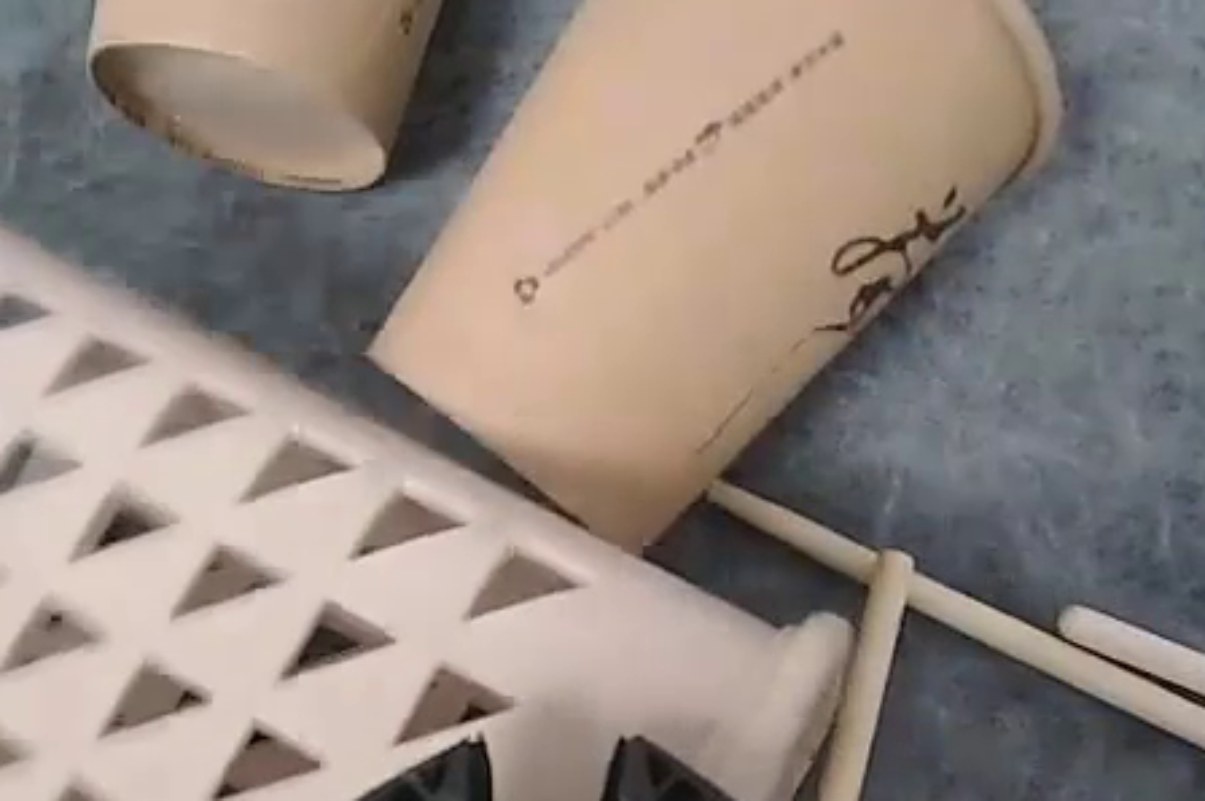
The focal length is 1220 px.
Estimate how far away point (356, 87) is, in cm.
20.7
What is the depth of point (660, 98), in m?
0.16
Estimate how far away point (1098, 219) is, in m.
0.19
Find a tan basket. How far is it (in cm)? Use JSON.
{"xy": [92, 608], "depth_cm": 17.1}
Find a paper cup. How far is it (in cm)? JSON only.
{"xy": [757, 133], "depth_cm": 16.0}
